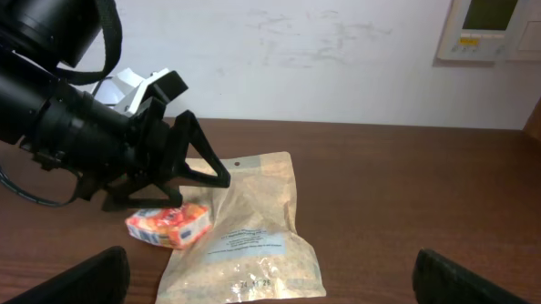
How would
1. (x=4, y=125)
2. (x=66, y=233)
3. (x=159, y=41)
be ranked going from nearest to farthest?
1. (x=4, y=125)
2. (x=66, y=233)
3. (x=159, y=41)

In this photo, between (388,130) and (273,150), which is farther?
(388,130)

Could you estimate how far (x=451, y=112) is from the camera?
63.9cm

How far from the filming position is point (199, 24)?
54.8cm

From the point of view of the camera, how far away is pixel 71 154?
209 millimetres

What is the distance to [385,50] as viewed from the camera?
57.5 cm

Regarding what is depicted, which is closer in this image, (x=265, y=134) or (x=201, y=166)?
(x=201, y=166)

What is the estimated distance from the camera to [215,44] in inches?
22.25

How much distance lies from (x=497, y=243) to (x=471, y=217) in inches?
1.82

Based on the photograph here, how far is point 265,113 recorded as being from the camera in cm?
63.7

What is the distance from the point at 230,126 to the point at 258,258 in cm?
37.0

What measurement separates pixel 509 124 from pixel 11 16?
0.838m

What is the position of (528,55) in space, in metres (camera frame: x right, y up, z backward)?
(0.511, 0.192, -0.582)

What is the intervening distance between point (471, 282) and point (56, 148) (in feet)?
0.788

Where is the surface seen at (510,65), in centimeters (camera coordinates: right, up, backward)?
(48.3, 17.5, -59.2)

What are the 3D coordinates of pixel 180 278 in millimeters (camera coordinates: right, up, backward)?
(-78, -110, -254)

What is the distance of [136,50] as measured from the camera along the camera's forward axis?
569mm

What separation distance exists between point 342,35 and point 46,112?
0.503 metres

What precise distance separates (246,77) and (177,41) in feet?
0.483

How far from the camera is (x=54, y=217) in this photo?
348 millimetres

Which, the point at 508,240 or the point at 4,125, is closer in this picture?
the point at 4,125

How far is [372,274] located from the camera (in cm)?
29.3

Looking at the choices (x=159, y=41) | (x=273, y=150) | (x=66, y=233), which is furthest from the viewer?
(x=159, y=41)
